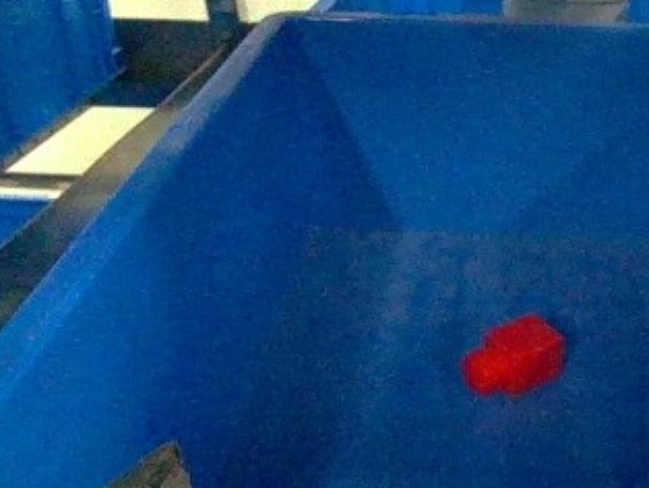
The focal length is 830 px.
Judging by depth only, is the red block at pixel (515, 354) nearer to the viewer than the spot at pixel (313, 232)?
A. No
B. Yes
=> B
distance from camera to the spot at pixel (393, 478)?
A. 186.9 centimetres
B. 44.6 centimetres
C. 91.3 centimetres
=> B
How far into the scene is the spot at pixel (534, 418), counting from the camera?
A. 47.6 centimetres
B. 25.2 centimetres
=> A
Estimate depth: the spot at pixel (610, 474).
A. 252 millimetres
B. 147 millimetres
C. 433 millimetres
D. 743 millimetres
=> C
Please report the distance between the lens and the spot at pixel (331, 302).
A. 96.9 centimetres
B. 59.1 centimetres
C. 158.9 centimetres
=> B
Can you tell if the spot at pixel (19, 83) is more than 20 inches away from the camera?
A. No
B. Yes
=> B
